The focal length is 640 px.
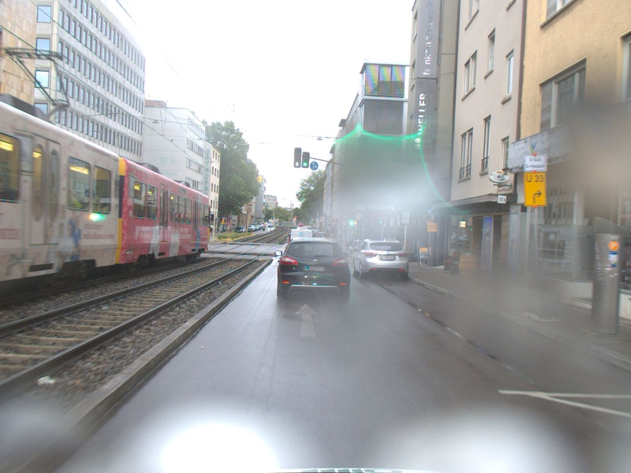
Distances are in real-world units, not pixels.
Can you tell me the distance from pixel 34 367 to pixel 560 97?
14.5 m

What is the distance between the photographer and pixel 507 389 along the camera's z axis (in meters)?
6.87

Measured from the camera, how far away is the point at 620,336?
9.88m

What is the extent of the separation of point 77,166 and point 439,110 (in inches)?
791

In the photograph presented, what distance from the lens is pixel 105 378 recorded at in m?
6.32

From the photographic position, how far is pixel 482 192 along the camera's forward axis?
2369 centimetres

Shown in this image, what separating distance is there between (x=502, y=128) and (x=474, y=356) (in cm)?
1410

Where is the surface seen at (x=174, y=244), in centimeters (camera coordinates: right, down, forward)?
(-568, 32, 2565)

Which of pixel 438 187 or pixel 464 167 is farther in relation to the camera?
pixel 438 187

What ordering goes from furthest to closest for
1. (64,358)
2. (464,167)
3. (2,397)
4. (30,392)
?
1. (464,167)
2. (64,358)
3. (30,392)
4. (2,397)

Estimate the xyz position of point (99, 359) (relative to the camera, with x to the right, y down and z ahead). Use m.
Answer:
(-2.59, 1.41, 7.67)

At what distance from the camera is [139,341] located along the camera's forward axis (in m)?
8.74

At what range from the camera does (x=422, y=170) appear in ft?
118

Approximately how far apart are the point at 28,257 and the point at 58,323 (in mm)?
1880

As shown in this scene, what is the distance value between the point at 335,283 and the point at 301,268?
0.87 meters

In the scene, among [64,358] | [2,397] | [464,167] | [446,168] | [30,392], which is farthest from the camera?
[446,168]

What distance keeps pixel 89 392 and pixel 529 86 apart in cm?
1605

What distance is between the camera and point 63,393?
19.7 feet

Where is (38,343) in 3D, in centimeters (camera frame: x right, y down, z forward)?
(-384, 142, 885)

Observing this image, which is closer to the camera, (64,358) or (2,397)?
(2,397)

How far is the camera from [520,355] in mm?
8913

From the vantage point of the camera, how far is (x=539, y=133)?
1762 centimetres

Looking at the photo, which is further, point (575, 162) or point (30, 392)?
point (575, 162)
